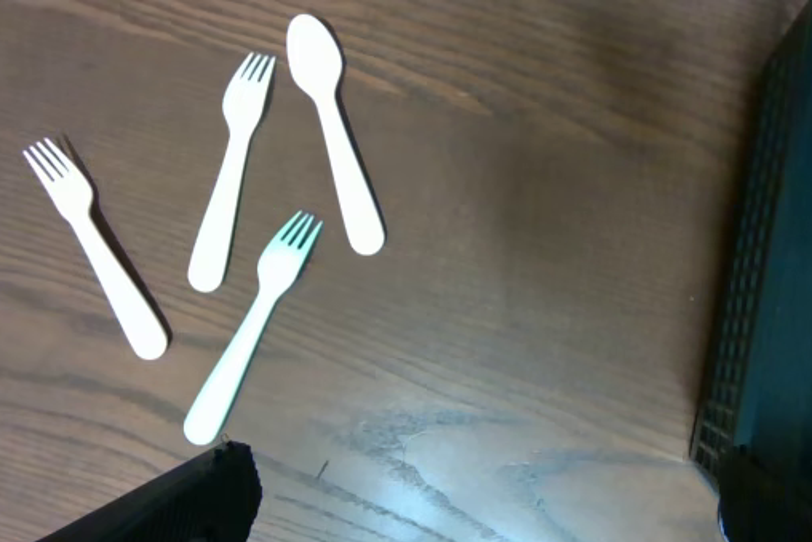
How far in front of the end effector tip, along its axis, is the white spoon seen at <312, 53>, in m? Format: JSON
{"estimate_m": 0.298}
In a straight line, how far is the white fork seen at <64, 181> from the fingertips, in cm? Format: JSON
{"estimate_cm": 38.1}
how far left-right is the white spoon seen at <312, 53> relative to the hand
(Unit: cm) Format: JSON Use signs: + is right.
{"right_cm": -11.0}
